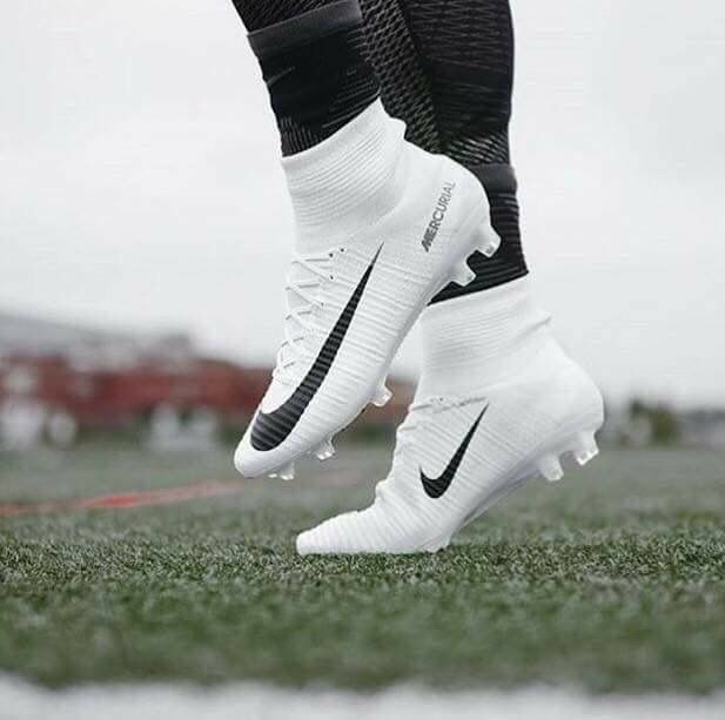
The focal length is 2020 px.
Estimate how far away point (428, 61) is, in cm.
175.5
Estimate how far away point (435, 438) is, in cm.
173.7
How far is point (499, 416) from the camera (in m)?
1.730
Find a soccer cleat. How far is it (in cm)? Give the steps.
Pixel: (358, 278)
Edge pixels: (270, 472), (411, 145)
Size in the image = √((411 - 270)² + (472 - 145)²) = 356 px
Actual size ≈ 28.7 cm
Distance from the camera = focal length · actual size / size in the image = 2020 · 28.7 / 356 = 162.8 cm
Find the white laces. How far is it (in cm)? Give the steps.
Pixel: (300, 308)
Edge pixels: (283, 377), (313, 255)
Size in the image = √((313 - 283)² + (377 - 255)²) = 126 px
Actual size ≈ 10.1 cm
Distance from the camera = focal length · actual size / size in the image = 2020 · 10.1 / 126 = 161.9 cm
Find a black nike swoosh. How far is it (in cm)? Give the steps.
Pixel: (310, 382)
Edge pixels: (261, 450), (381, 246)
Size in the image = √((381 - 261)² + (450 - 246)²) = 237 px
Actual size ≈ 18.8 cm
Distance from the camera = focal length · actual size / size in the image = 2020 · 18.8 / 237 = 160.2 cm
